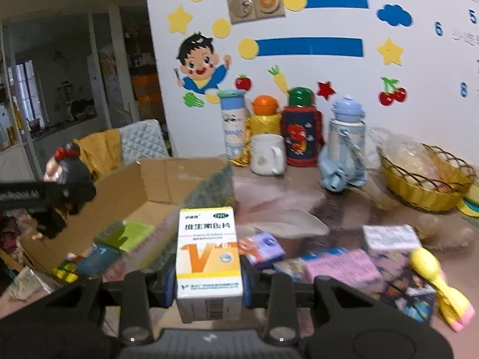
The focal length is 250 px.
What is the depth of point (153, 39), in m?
0.766
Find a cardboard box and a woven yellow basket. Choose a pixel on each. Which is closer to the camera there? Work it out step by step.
Cardboard box: pixel (208, 265), depth ~ 11.6 cm
Woven yellow basket: pixel (420, 196), depth ~ 34.1 cm
Depths: 11.6 < 34.1
Closer to the camera: cardboard box
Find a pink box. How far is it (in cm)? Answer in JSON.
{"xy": [353, 267], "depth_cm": 20.8}
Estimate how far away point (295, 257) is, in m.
0.336
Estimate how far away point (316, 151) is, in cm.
59.5
